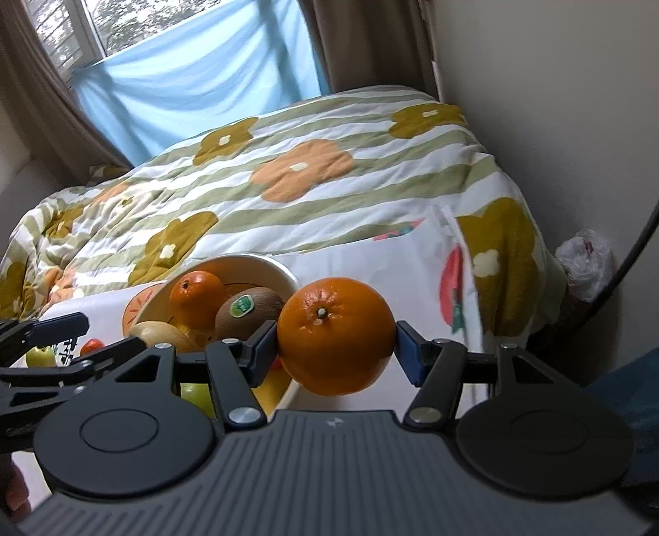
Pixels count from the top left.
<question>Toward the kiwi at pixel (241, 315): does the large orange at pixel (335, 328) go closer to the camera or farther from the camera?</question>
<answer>farther</answer>
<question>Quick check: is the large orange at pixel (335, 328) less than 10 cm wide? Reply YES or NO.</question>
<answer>YES</answer>
